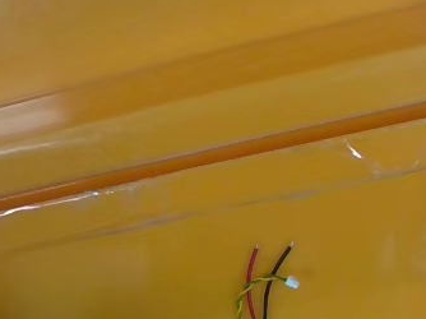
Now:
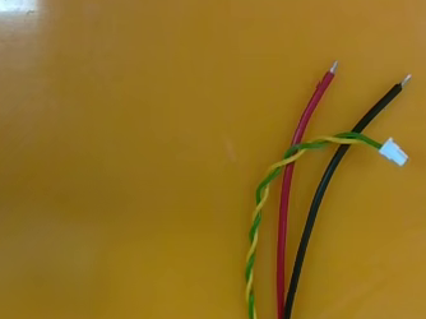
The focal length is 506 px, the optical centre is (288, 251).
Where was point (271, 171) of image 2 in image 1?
[240, 295]
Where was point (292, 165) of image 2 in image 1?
[249, 291]
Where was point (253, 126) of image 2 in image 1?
[227, 277]
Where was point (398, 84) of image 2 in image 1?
[289, 246]
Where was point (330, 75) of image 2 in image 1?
[257, 249]
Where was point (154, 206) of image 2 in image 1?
[191, 318]
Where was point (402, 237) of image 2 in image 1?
[311, 308]
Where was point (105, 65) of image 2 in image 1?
[153, 268]
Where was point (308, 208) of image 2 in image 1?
[262, 305]
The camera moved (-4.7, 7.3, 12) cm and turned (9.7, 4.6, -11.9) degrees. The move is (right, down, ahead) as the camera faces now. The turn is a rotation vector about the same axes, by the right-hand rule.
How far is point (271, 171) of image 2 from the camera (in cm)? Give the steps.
Same point in image 1: (240, 295)
Lens distortion: small
With the camera's turn undone = (240, 295) rotated by (-9.7, -4.6, 11.9) degrees = (179, 368)
Shift in y = 368 - 171 = 197 px
Pixels from centre = 368 - 251 = 117 px
Depth = (focal length * move down - pixels from centre * move ahead) / shift = (506 * 7.3 - 117 * 12) / 197 = (3693.8 - 1404) / 197 = 2289.8 / 197 = 11.6 cm
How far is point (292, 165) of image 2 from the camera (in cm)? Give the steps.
Same point in image 1: (249, 291)
Lens distortion: small
With the camera's turn undone = (249, 291) rotated by (-9.7, -4.6, 11.9) degrees = (190, 366)
Shift in y = 366 - 165 = 201 px
Pixels from centre = 366 - 251 = 115 px
Depth = (focal length * move down - pixels from centre * move ahead) / shift = (506 * 7.3 - 115 * 12) / 201 = (3693.8 - 1380) / 201 = 2313.8 / 201 = 11.5 cm
